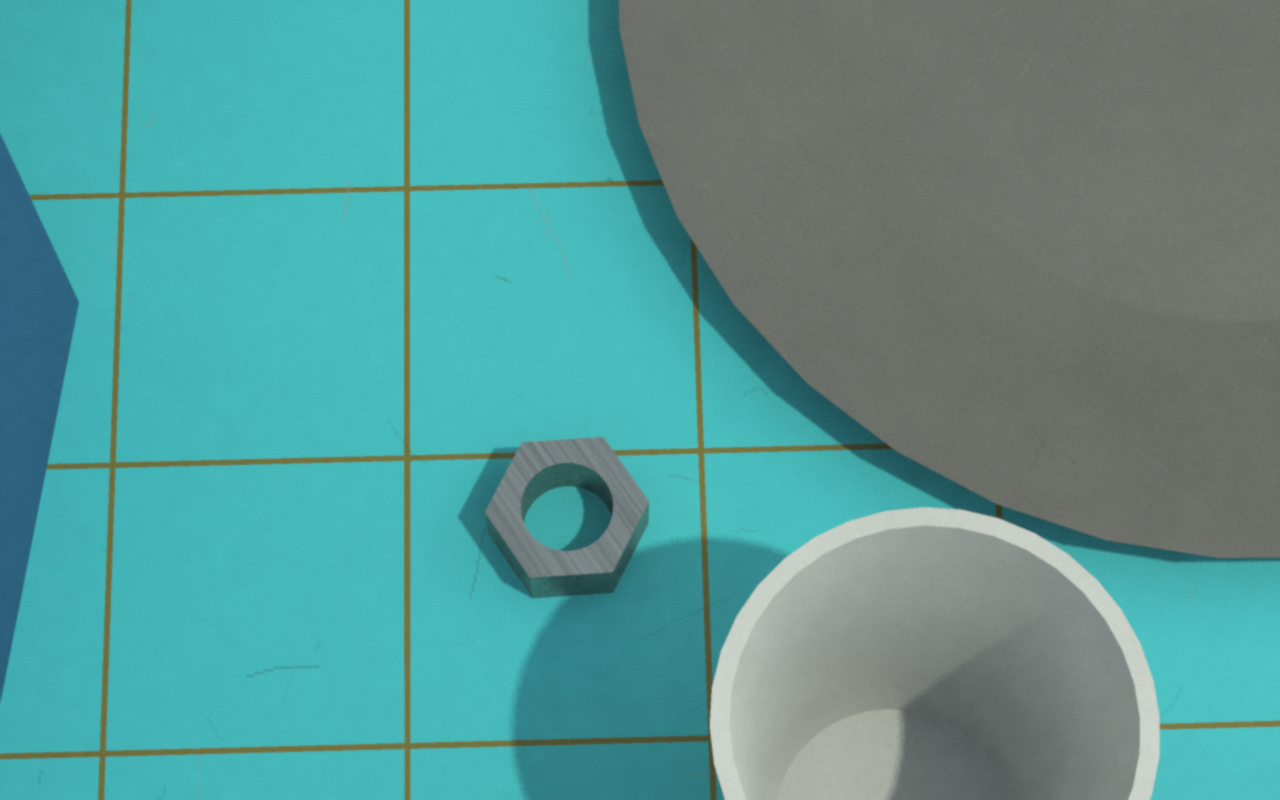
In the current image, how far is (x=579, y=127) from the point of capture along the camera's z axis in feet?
1.900

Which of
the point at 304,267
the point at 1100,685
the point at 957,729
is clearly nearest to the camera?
the point at 1100,685

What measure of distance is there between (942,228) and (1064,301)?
0.088ft

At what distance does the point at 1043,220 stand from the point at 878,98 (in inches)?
1.56

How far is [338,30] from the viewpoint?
1.923 feet

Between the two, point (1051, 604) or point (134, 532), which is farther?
point (134, 532)

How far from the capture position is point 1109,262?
56.6 cm

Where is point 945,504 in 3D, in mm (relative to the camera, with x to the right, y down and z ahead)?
(56, 19, 553)

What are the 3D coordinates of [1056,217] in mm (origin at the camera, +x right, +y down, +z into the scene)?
(79, -35, 569)

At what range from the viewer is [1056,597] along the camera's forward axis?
1.548 feet

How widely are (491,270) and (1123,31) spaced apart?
0.432 ft

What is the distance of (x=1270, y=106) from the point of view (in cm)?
57.7

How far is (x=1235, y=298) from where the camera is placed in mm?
563

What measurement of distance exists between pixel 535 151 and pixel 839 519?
0.094 m

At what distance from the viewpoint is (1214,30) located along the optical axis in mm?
582

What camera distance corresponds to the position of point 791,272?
1.820 ft

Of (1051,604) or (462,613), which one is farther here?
(462,613)

